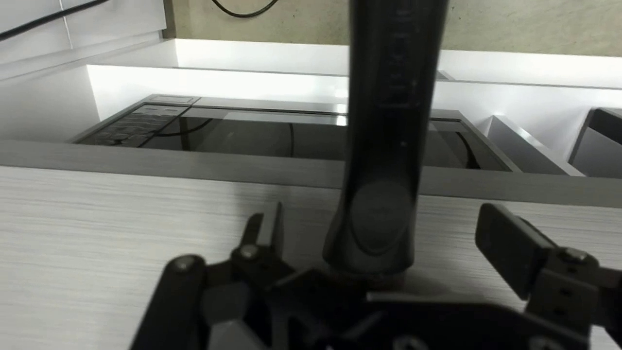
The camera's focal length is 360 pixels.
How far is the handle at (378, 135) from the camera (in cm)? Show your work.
Real size ≈ 2.3 cm
Endpoints: (347, 132), (425, 141)
Size in the image = √((425 - 347)² + (141 - 132)²) = 79 px
Depth = focal length × real size / size in the image = 360 × 2.3 / 79 = 10.5 cm
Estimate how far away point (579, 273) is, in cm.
10.7
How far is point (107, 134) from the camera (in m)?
0.444
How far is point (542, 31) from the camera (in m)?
0.968
